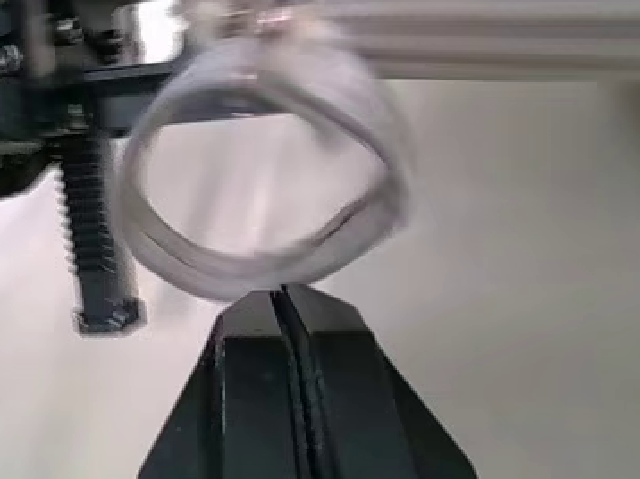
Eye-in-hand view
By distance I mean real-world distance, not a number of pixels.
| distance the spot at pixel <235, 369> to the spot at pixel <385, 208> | 1 inch |
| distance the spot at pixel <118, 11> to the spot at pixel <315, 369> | 3 inches |
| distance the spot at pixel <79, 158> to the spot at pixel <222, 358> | 3 inches |
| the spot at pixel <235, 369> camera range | 3 inches |
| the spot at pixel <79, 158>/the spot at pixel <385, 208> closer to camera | the spot at pixel <385, 208> |
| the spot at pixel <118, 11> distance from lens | 5 inches |
